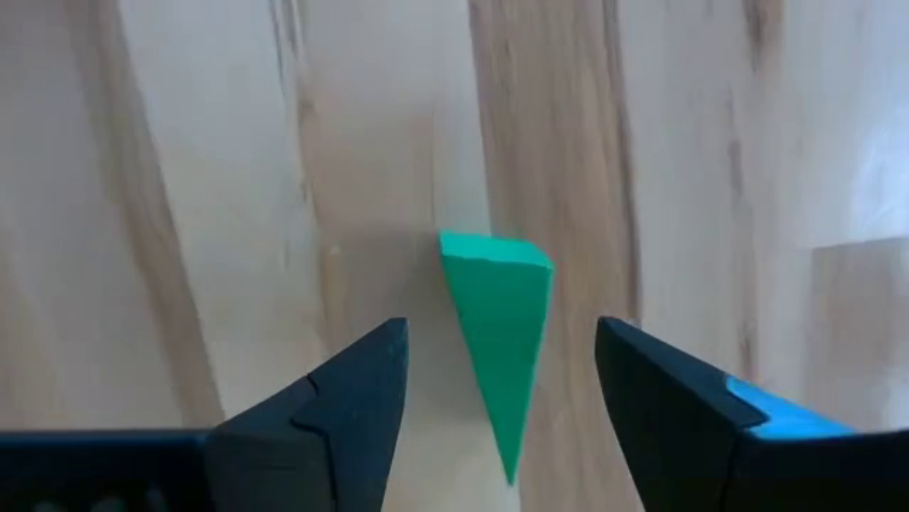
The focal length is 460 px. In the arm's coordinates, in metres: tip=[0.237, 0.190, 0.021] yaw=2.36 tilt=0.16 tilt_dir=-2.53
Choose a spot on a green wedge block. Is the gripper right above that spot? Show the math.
Green wedge block: at (497, 269)
Spot straight below the gripper: (504, 325)
Error right in the picture ≈ -0.003 m
Error up in the picture ≈ 0.014 m
Picture right, in the arm's axes = (cos(yaw), sin(yaw)) = (cos(2.36), sin(2.36)) = (-0.710, 0.704)
Picture up, in the arm's axes = (-sin(yaw), cos(yaw)) = (-0.704, -0.710)
Move = error right * picture right + error up * picture up = -0.003 * (-0.710, 0.704) + 0.014 * (-0.704, -0.710) = (-0.008, -0.012) m
New position = tip + move = (0.237, 0.190) + (-0.008, -0.012) = (0.229, 0.178) m
Distance to move = sqrt((-0.008)^2 + (-0.012)^2) = 0.014 m
Lined up (within 0.02 m)? 0.014 < 0.02, so yes
